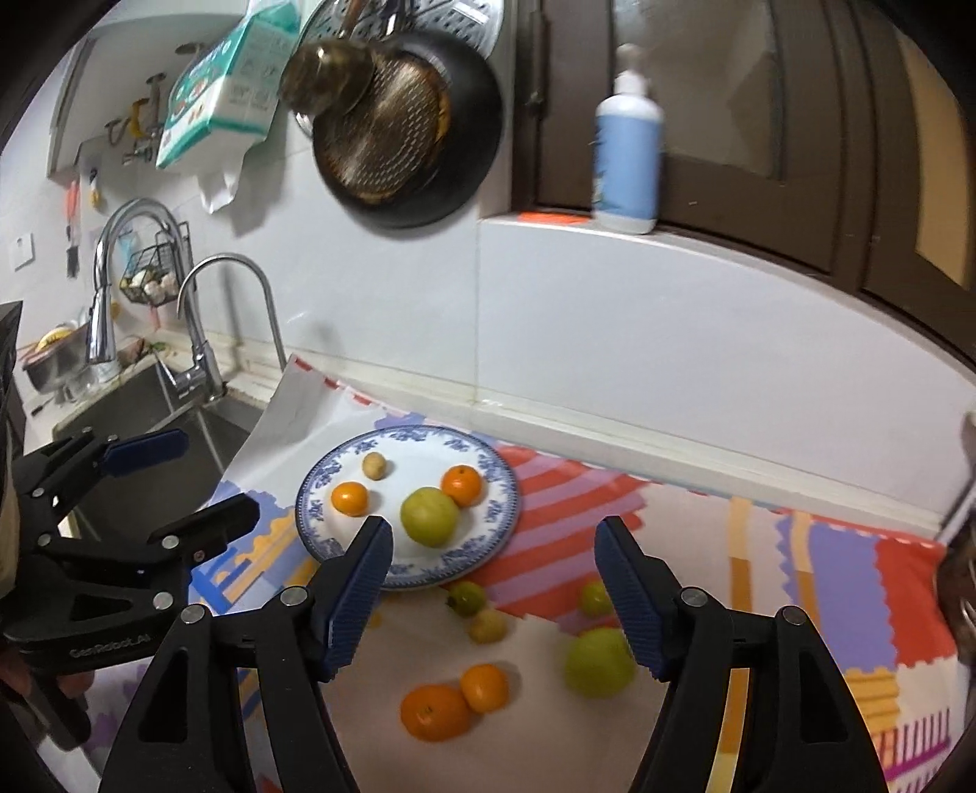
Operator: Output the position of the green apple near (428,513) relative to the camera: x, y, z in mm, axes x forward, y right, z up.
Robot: 293, -52, -75
